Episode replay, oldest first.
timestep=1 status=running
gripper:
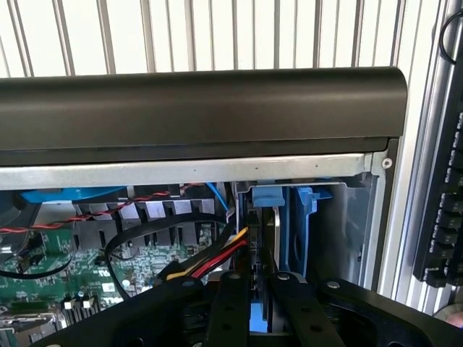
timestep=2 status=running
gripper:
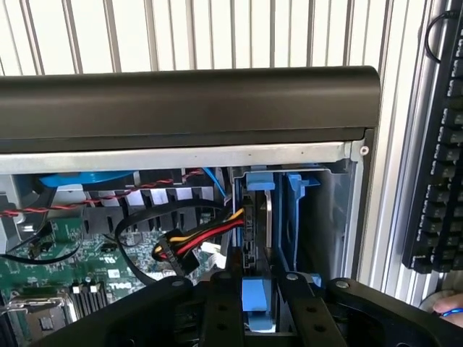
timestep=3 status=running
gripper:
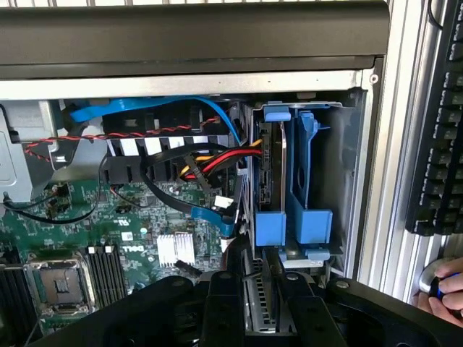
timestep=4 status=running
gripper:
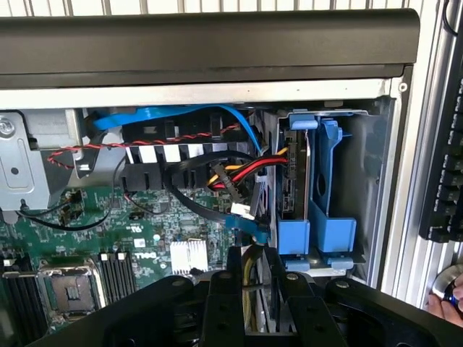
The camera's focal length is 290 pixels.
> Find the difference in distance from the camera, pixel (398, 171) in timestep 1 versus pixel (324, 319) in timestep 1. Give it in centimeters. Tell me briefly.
24.2 cm.
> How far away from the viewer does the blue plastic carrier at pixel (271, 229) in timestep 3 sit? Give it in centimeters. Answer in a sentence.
It's roughly 20.5 cm from the lens.
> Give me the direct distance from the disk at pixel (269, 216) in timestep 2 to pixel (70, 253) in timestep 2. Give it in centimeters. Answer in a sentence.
The distance is about 25.8 cm.
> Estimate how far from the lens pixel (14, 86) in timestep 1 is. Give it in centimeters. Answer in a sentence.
I'd say 12.2 cm.
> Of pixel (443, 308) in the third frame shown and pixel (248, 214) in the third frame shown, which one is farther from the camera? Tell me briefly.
Looks like pixel (443, 308) in the third frame shown.
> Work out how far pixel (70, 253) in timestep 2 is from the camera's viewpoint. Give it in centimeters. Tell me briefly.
Estimated at 32.1 cm.
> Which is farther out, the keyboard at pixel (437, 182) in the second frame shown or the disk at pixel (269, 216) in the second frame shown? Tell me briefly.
the keyboard
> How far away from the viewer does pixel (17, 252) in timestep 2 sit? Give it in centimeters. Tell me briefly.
About 32.9 cm.
